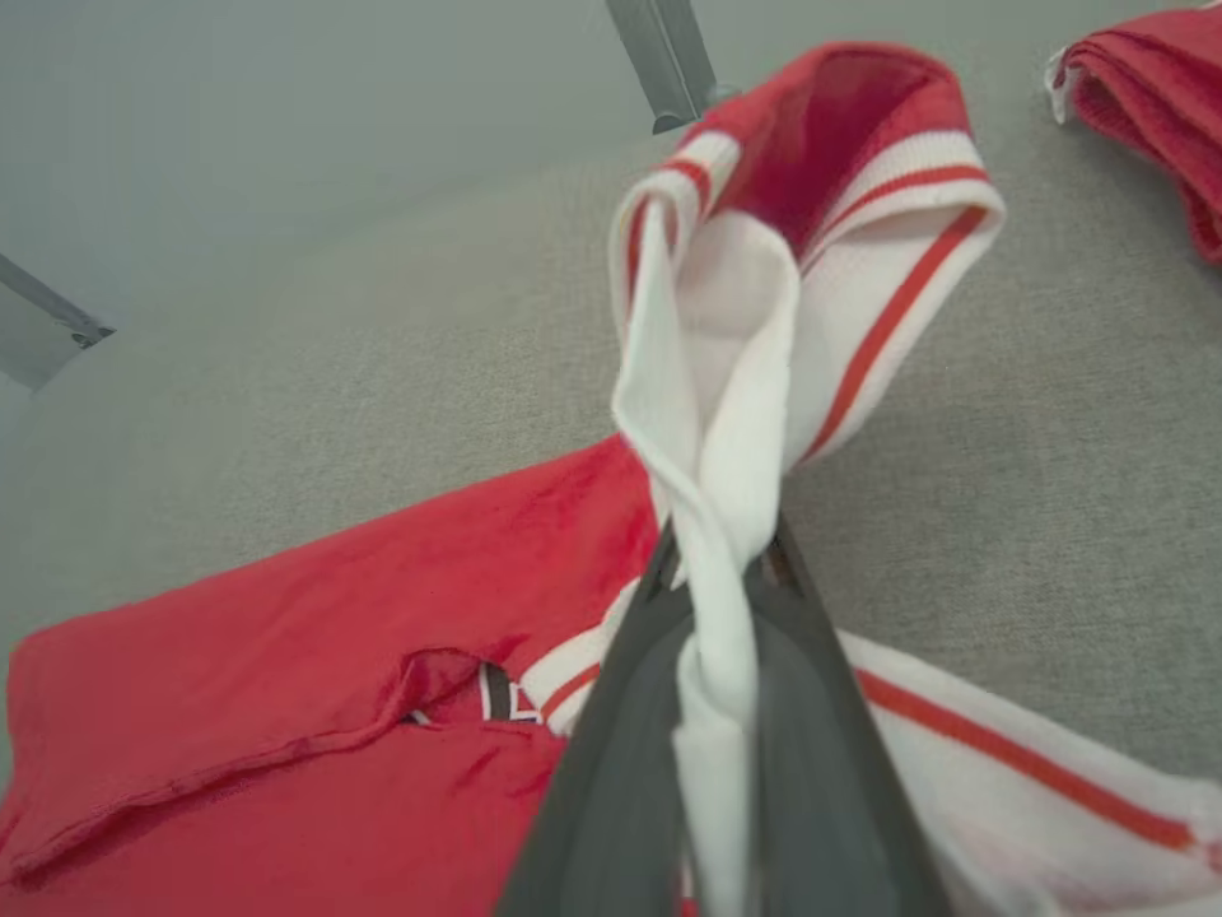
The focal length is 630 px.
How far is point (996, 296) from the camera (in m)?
0.205
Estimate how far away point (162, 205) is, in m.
0.729
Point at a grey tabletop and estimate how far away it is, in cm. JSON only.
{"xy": [1161, 511], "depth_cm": 15.6}
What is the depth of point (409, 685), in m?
0.177
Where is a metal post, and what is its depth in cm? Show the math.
Pixel: (663, 56)
Endpoints: (633, 67), (702, 41)
Apparent size = √((702 − 633)² + (67 − 41)²) = 74 px
Actual size ≈ 6.7 cm
Distance from the camera = focal length × actual size / apparent size = 630 × 6.7 / 74 = 57.0 cm
